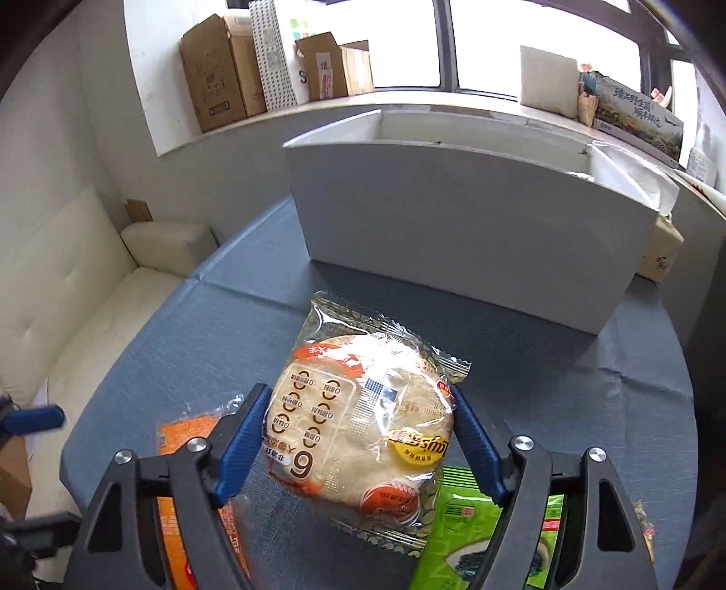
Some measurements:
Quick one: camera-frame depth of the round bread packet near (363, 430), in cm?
That's 8.9 cm.
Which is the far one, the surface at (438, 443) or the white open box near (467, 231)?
I'd go with the white open box near (467, 231).
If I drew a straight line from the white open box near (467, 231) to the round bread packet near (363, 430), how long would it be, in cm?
Best guess: 15.0 cm.
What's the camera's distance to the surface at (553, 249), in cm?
It's roughly 15.0 cm from the lens.
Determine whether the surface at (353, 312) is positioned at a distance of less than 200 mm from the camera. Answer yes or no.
yes
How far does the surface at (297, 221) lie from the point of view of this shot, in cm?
The camera is 34.4 cm from the surface at (297, 221).
